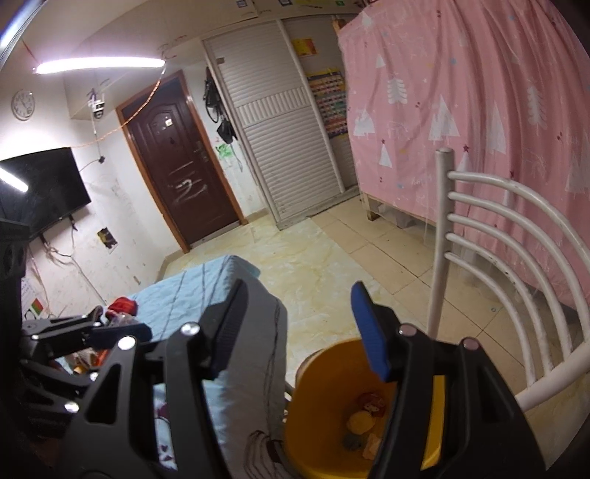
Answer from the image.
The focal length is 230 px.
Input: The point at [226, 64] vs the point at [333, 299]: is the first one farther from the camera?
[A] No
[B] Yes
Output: [B]
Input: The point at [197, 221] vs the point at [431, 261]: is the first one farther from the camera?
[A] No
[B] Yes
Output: [B]
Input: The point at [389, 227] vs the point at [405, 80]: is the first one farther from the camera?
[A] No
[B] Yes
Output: [B]
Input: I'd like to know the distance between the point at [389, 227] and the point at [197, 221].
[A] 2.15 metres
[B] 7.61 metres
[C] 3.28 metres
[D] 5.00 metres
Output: [A]
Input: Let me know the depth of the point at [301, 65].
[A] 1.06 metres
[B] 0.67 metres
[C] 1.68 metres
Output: [C]
